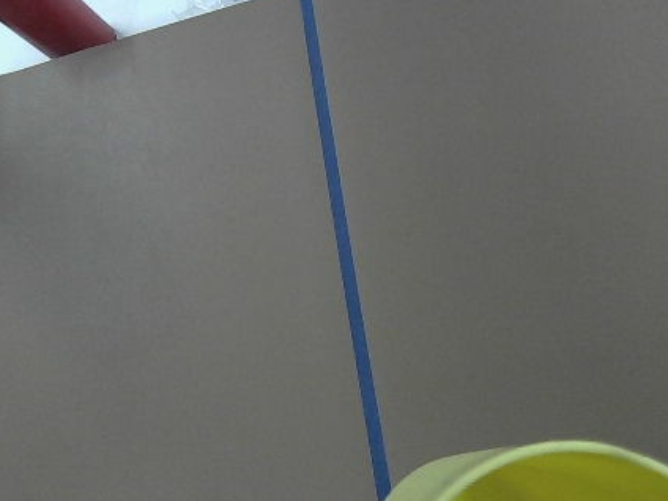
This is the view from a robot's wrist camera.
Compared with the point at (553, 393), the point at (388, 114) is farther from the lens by 7.0 centimetres.
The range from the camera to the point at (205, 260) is 55.0 centimetres.
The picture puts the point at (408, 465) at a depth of 48.0 centimetres.
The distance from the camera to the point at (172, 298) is 55.1 centimetres.
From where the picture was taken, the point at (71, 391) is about 55.7 centimetres away.
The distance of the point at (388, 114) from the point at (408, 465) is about 24.6 centimetres.
